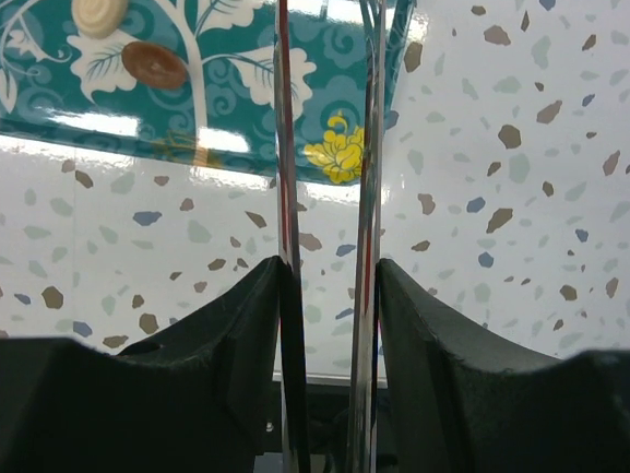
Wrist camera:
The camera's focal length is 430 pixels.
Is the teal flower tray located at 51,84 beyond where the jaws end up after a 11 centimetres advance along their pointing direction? yes
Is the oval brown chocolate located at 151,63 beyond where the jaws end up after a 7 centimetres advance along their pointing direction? yes
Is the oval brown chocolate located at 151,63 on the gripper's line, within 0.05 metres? no
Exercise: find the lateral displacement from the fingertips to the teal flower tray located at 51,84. left: 17.6 centimetres
